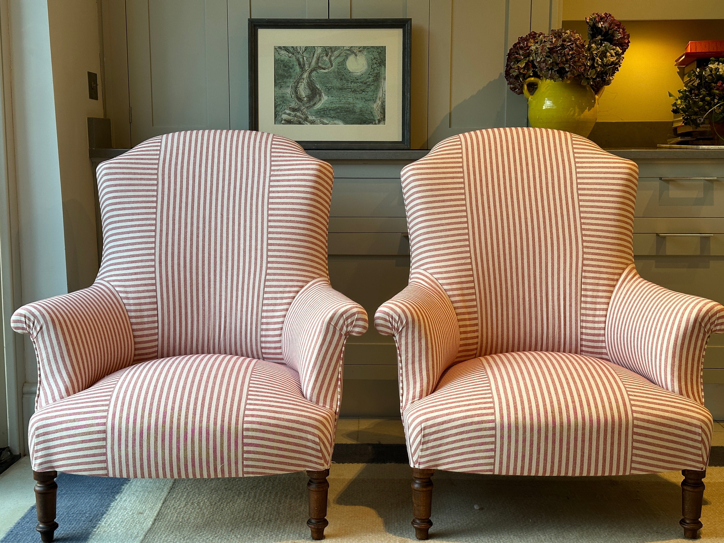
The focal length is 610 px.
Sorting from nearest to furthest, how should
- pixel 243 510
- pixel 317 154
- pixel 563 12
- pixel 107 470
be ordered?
pixel 107 470 < pixel 243 510 < pixel 317 154 < pixel 563 12

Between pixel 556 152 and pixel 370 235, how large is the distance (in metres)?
0.68

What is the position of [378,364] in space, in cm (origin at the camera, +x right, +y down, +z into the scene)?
(6, 34, 219)

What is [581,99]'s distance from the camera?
2.03 metres

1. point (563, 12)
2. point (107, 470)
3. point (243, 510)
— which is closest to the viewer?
point (107, 470)

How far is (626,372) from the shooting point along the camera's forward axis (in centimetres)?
147

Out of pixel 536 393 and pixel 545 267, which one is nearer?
pixel 536 393

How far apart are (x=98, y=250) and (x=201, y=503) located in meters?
1.01

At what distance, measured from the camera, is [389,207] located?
2084 mm

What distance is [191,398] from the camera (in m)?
1.30

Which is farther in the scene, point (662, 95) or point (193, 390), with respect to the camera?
point (662, 95)

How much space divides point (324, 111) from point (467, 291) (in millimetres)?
948

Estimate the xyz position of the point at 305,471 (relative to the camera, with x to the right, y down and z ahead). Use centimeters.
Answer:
(-15, 51, 155)

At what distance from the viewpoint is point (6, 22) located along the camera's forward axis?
1.78m

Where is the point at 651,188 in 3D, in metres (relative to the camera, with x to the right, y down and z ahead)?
(0.98, -0.28, 2.04)

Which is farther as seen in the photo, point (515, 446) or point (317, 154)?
point (317, 154)

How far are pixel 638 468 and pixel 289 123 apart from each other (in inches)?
62.4

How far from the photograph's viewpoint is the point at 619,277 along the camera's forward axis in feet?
5.50

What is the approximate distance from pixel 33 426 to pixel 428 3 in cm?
185

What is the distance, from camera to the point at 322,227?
1.72m

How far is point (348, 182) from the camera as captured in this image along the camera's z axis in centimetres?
208

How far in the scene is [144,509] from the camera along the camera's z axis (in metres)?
1.56

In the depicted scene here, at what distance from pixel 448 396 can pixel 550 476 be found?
56 centimetres
